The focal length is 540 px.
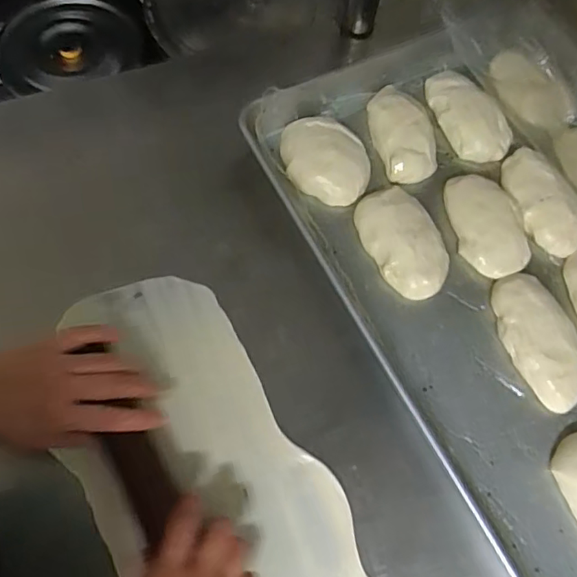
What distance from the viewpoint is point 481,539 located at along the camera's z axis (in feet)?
1.48

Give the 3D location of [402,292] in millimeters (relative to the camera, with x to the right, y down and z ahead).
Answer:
(113, 4, 531)

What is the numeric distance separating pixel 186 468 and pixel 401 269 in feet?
0.89

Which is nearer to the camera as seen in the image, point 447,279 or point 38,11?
point 447,279

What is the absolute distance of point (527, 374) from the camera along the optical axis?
505mm

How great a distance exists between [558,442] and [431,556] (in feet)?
0.52

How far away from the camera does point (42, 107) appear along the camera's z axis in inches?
24.19

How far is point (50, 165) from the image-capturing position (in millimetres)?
624

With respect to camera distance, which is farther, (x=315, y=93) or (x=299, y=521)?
(x=315, y=93)

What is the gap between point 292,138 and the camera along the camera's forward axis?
57.4cm

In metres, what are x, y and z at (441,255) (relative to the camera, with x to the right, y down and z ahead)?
(0.152, -0.033, 0.533)

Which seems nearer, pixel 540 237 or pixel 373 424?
pixel 373 424

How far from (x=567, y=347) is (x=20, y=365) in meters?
0.46

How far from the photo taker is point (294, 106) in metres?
0.57

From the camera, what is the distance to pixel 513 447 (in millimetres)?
491

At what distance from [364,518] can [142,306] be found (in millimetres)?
278

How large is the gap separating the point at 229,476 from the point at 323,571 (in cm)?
10.9

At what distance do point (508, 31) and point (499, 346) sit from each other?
37.2cm

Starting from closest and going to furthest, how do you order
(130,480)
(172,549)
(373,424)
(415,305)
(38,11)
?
(172,549) < (130,480) < (373,424) < (415,305) < (38,11)

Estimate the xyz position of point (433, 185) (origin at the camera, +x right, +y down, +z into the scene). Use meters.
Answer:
(0.159, -0.114, 0.593)

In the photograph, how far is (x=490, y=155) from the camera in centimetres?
59.7

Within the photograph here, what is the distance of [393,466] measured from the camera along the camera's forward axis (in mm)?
468

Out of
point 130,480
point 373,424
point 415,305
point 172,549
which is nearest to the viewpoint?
point 172,549
